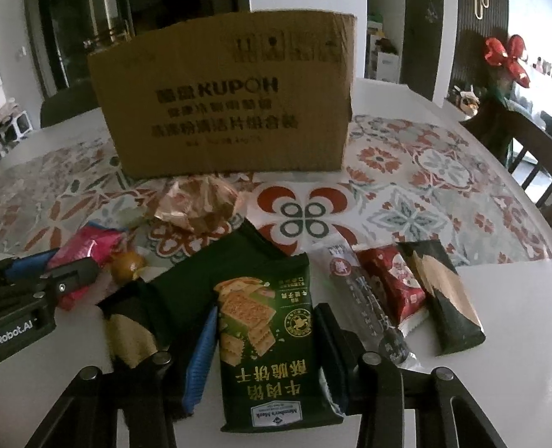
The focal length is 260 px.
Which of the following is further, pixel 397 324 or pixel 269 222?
pixel 269 222

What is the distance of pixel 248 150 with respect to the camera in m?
0.227

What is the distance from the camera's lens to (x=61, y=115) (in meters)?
0.622

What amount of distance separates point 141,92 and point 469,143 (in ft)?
1.474

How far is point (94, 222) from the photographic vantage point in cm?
21.0

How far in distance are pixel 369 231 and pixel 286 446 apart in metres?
0.156

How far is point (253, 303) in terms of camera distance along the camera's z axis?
114mm

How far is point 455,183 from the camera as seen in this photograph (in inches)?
9.33

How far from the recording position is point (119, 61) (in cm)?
15.4

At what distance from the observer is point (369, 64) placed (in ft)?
9.174

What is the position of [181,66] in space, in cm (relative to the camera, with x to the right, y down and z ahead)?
(-7.2, -12.6, 16.6)

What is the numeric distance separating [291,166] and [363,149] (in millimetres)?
102

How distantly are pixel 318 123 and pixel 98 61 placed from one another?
205 millimetres

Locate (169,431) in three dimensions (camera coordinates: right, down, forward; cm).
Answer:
(-2.6, 5.1, 4.4)

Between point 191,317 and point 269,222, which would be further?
point 269,222

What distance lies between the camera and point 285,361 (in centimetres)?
9.6

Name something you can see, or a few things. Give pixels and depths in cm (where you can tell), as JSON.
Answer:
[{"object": "green cracker packet", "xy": [269, 341], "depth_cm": 10.2}, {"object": "dark green packet", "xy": [187, 291], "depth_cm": 14.5}, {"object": "small red packet", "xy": [396, 282], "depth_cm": 13.3}, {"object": "crumpled copper foil bag", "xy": [198, 205], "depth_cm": 17.5}, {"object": "small round brown sweet", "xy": [129, 266], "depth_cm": 15.4}, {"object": "clear long packet", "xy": [367, 303]}]

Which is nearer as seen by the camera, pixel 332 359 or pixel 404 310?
pixel 332 359
